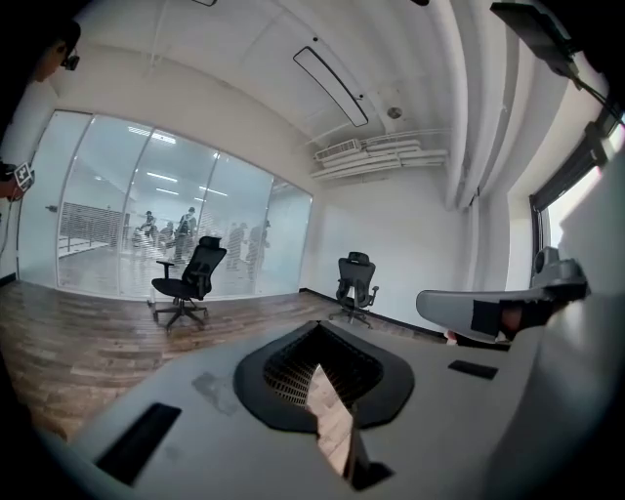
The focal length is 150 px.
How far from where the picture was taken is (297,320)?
6.563ft

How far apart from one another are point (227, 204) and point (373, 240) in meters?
2.544

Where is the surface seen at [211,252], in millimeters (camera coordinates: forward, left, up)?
(1724, 1369, -42)

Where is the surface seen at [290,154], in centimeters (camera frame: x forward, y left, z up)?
(269.9, 49.2, 194.3)

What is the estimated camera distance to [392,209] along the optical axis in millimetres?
2374

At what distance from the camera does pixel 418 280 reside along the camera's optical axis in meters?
1.968

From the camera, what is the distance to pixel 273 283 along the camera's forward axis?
9.486 feet

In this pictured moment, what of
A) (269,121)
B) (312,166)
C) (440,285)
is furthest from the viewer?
(312,166)

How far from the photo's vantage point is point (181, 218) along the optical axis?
1.601 metres

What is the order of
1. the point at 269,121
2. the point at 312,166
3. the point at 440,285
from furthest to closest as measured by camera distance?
the point at 312,166 → the point at 269,121 → the point at 440,285

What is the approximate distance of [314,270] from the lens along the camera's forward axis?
133.06 inches

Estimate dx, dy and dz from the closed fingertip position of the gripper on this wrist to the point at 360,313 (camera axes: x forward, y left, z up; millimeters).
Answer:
(2021, -713, -957)

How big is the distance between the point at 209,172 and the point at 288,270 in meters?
2.340

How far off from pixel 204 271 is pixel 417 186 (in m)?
3.435

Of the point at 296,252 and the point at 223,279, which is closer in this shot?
the point at 223,279

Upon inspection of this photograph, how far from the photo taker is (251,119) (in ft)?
6.379

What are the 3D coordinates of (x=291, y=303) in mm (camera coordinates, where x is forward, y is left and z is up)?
(2674, 436, -1024)

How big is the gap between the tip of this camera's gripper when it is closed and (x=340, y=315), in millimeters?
2416

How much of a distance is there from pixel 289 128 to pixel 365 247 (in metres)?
2.820

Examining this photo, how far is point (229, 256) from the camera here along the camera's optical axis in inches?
87.16

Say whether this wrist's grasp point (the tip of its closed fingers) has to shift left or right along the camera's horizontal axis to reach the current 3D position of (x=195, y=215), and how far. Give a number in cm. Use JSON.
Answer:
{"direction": "left", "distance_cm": 170.6}

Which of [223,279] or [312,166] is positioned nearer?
[223,279]

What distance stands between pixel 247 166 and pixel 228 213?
0.876 m

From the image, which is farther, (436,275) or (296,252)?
(296,252)

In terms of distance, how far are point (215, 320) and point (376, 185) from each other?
3.421 meters

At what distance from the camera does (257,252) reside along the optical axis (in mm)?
2570

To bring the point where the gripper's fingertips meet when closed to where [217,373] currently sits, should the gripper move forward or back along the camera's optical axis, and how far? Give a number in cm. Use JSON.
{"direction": "back", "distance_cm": 6.6}
